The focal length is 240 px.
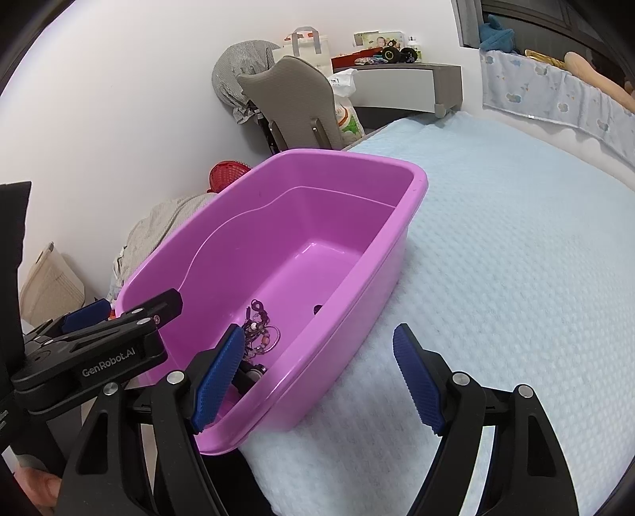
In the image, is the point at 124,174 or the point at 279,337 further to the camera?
the point at 124,174

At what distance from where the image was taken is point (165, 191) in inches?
40.33

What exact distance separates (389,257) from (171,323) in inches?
11.72

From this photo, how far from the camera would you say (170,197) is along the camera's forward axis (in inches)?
41.64

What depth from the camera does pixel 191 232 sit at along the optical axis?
0.292 meters

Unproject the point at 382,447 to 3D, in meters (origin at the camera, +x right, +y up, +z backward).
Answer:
(0.076, -0.209, -0.226)

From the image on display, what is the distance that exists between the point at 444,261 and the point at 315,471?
37.0cm

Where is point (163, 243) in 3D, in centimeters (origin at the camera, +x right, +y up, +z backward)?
(-20.2, 3.6, -27.1)

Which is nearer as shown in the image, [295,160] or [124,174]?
[295,160]

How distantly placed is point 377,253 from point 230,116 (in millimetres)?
1349

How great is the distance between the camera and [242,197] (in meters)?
0.338

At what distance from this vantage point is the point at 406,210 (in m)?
0.204

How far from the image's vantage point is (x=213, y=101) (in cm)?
97.4

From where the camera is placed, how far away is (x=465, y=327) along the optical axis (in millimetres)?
295

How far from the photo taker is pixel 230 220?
335mm

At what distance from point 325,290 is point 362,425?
8.53 inches

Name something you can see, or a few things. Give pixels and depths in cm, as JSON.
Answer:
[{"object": "bed cover", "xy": [516, 258], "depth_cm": 33.6}, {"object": "watch", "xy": [254, 370], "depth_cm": 31.0}]

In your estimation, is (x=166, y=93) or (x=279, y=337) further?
(x=166, y=93)
